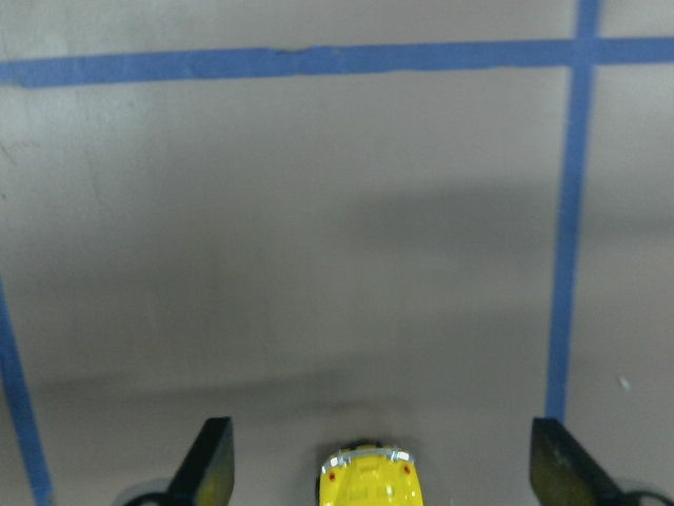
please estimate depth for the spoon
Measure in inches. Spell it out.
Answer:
not visible
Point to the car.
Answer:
[368, 482]
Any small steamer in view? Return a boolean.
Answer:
false
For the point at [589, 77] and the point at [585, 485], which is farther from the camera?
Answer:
the point at [589, 77]
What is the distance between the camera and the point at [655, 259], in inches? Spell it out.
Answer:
eight inches
